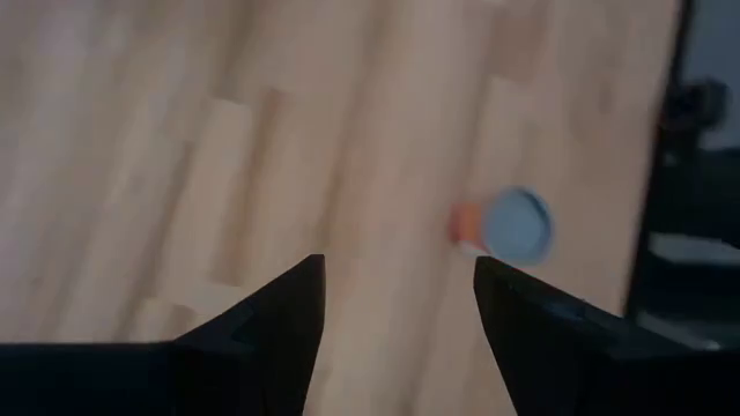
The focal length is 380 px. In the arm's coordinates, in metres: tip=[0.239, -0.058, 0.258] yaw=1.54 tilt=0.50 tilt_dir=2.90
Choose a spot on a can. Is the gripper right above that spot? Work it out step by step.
Can: pixel (508, 223)
Spot straight below the gripper: (353, 268)
Offset right in the image ~ 0.124 m
Offset up in the image ~ 0.037 m
Image right, in the arm's axes = (cos(yaw), sin(yaw)) = (cos(1.54), sin(1.54)) = (0.031, 1.000)
Image up, in the arm's axes = (-sin(yaw), cos(yaw)) = (-1.000, 0.031)
Move = offset right * image right + offset up * image up = 0.124 * (0.031, 1.000) + 0.037 * (-1.000, 0.031) = (-0.033, 0.125) m
New position = tip + move = (0.239, -0.058) + (-0.033, 0.125) = (0.206, 0.067) m
Distance to move = sqrt((-0.033)**2 + 0.125**2) = 0.129 m
Lined up (within 0.02 m)? 0.129 >= 0.02, so no
